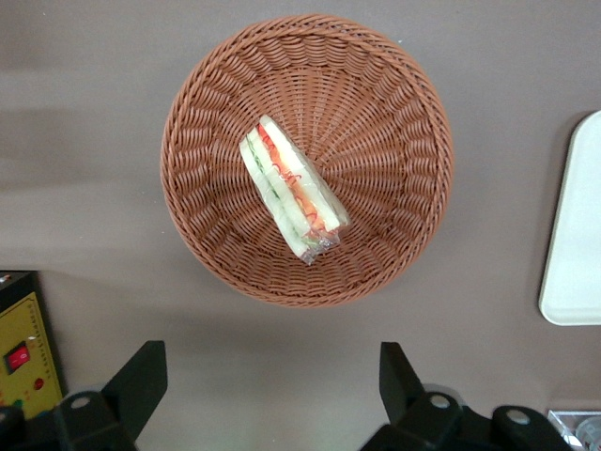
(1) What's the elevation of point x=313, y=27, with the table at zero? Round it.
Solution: 0.06 meters.
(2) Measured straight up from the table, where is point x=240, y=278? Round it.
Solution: 0.05 meters.
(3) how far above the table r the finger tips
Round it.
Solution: 0.28 meters.
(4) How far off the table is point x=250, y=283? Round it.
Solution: 0.05 meters.
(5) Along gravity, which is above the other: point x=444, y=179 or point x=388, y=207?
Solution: Point x=444, y=179.
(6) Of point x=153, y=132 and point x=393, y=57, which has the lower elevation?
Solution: Point x=153, y=132.
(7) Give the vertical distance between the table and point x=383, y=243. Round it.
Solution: 0.03 meters.
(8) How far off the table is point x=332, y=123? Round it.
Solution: 0.02 meters.
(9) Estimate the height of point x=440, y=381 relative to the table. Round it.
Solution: 0.00 meters.
